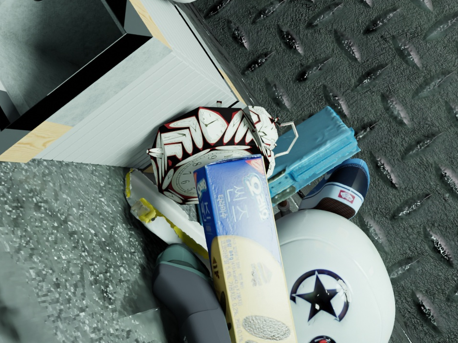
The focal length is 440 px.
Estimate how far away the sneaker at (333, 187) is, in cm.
75.2
